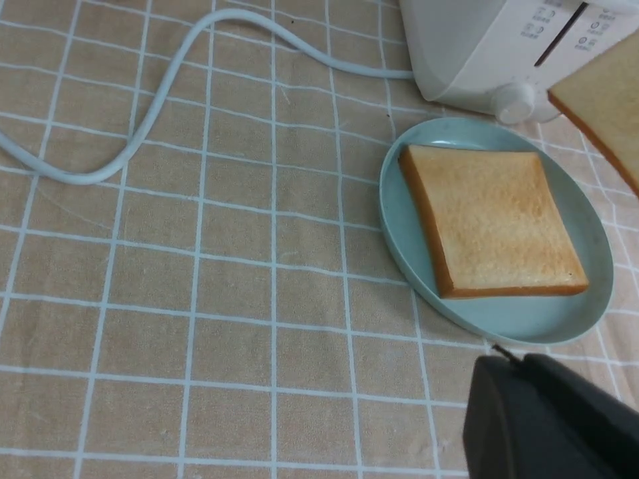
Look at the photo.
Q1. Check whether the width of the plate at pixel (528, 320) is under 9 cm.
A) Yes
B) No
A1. B

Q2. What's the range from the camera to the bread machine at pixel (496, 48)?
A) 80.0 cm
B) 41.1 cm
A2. B

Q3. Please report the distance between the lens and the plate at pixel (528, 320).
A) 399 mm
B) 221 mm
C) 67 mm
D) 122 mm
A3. A

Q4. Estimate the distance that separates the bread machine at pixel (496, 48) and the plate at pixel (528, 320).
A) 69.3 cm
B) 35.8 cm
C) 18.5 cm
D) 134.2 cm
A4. C

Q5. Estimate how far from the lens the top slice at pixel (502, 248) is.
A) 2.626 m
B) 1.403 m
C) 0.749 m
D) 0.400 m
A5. D

